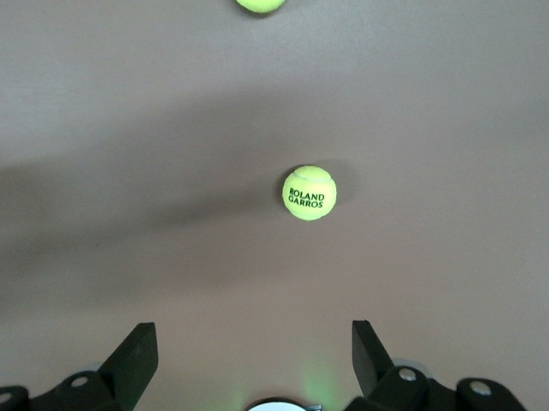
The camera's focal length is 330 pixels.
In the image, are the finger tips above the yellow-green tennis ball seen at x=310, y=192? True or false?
false
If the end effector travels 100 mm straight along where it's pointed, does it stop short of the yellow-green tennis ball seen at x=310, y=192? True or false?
true
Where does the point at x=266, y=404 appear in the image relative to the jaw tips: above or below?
below
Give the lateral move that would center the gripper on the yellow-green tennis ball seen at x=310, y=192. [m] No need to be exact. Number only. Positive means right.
0.05
